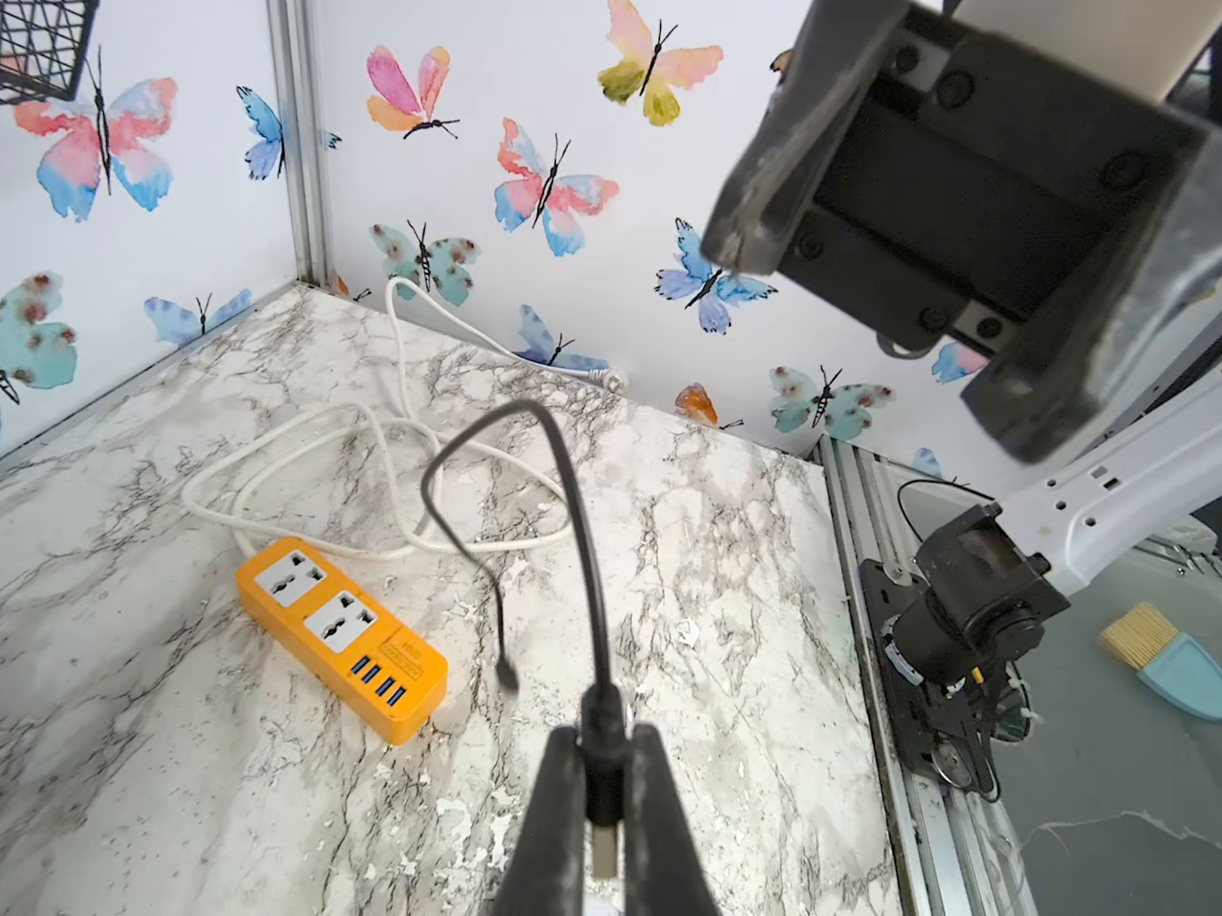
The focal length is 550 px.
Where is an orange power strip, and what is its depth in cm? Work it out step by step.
Pixel: (330, 623)
Edges: (255, 556), (430, 713)
Size in the image = √((430 - 255)² + (713 - 556)²) = 235 px
Real size ≈ 16.2 cm
Depth = focal length × real size / size in the image = 550 × 16.2 / 235 = 37.9 cm
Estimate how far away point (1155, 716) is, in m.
0.514
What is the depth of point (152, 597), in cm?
37.8
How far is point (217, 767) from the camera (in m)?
0.318
